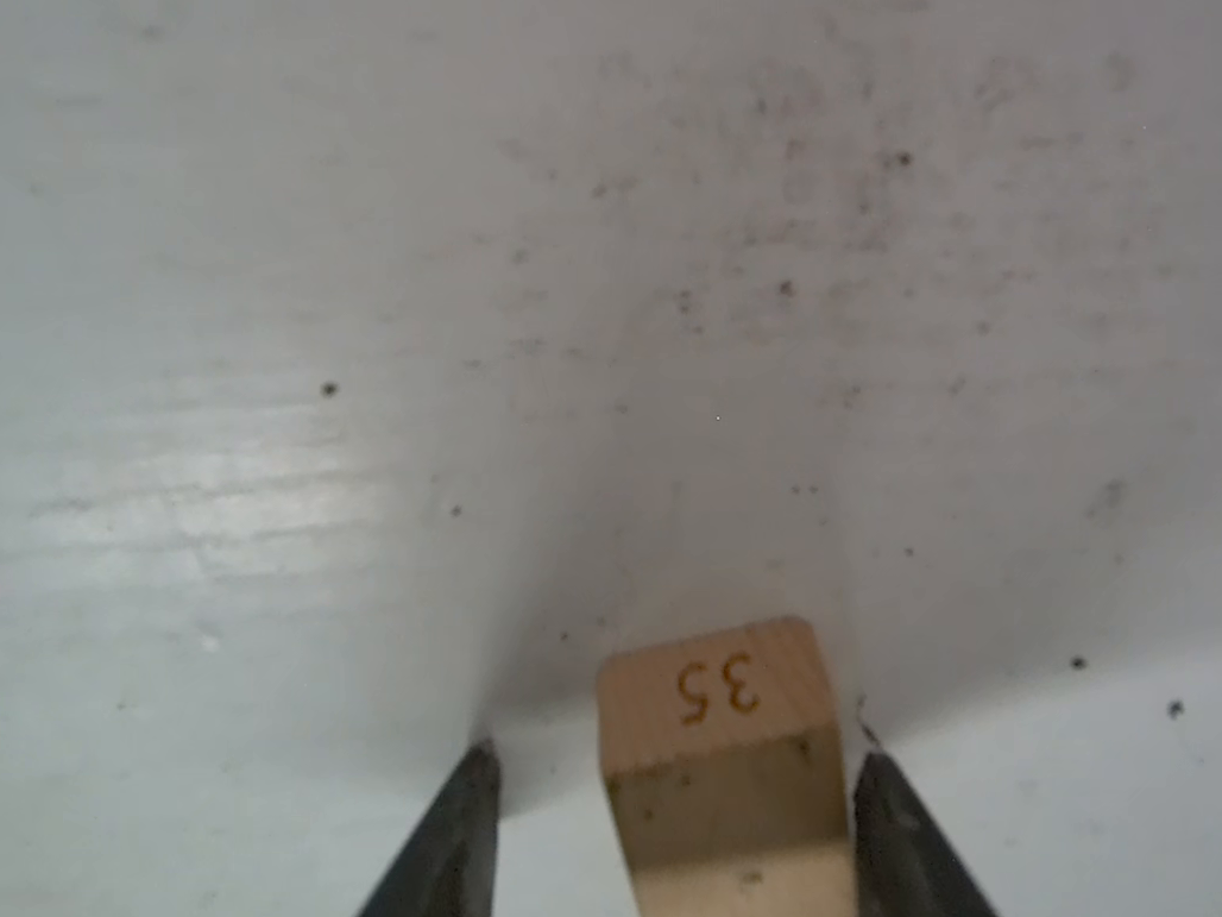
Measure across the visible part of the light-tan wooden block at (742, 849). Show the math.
Physical size ≈ 2.2 cm
Edges: (627, 861), (849, 838)
Size in the image = √((849 - 627)² + (861 - 838)²) = 223 px
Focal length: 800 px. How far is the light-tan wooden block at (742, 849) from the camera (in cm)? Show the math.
Distance = focal length × physical size / size in the image = 800 × 2.2 / 223 = 7.9 cm
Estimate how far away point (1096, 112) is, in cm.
7.1
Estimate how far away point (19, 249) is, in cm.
6.4
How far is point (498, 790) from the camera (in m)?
0.09
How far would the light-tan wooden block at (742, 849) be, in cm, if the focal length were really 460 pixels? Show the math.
Distance = focal length × physical size / size in the image = 460 × 2.2 / 223 = 4.5 cm
